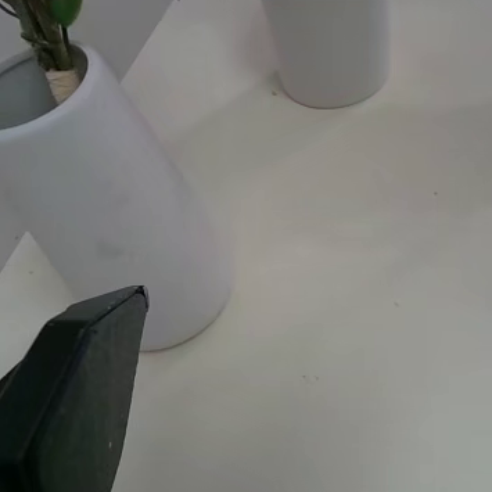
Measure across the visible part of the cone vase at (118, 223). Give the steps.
True span ≈ 14.9 cm
Endpoints: (8, 61), (195, 335)
Apparent span = √((195 − 8)² + (335 − 61)²) = 332 px
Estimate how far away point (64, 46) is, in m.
0.201
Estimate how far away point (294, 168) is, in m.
0.343
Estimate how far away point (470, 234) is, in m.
0.286
